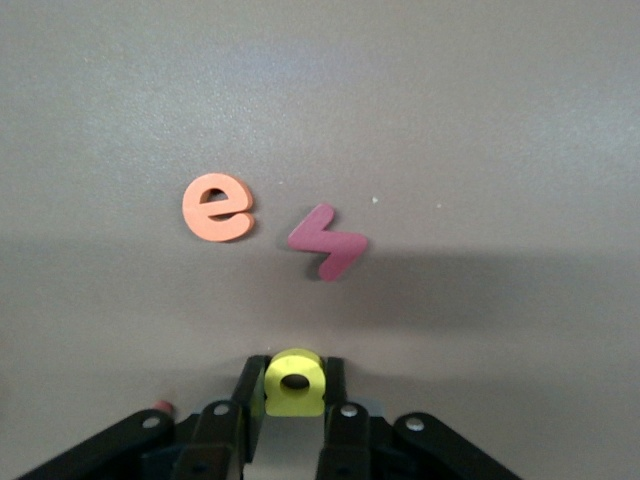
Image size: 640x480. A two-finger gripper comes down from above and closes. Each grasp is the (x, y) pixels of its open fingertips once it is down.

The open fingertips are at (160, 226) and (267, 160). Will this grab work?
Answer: Yes

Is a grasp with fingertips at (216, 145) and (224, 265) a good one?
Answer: Yes

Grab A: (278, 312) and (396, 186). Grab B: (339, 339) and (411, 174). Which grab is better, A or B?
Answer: A

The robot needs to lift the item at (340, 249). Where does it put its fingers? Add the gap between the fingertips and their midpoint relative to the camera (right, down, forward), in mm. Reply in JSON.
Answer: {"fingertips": [[283, 199], [369, 282]], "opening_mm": 47, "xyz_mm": [2, 0, 151]}

